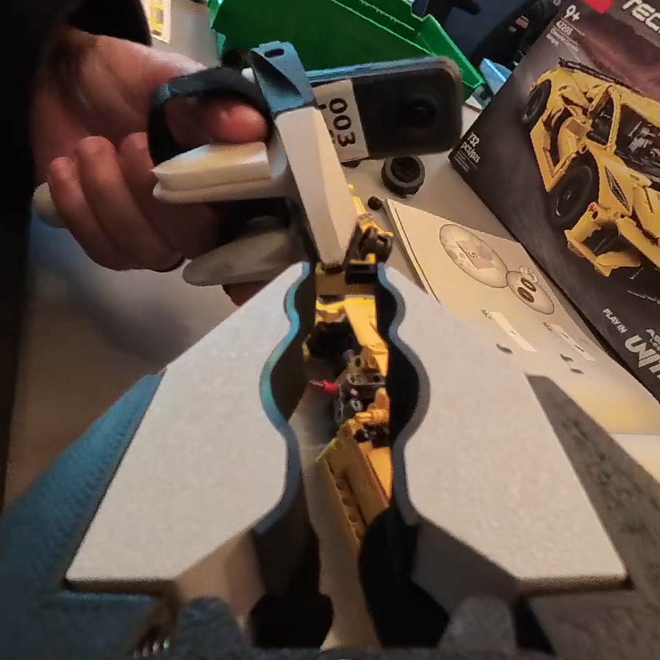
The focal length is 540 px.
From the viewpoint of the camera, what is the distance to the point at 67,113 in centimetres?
23.9

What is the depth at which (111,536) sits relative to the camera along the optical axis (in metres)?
0.070

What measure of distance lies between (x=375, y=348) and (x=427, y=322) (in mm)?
171

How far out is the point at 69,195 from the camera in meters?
0.218

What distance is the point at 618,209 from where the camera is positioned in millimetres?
518

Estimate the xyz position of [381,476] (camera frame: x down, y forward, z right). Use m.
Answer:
(0.064, 0.231, 0.023)

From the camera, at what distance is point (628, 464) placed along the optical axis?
0.076 meters

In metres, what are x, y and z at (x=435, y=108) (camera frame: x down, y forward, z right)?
(-0.108, 0.259, 0.053)

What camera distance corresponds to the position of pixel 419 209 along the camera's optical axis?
0.538 metres

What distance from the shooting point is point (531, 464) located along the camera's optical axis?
0.077 meters

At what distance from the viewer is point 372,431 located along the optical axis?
24.6 cm

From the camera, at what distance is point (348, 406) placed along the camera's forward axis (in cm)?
27.0

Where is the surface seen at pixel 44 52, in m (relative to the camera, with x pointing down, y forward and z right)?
(-0.117, 0.232, -0.119)
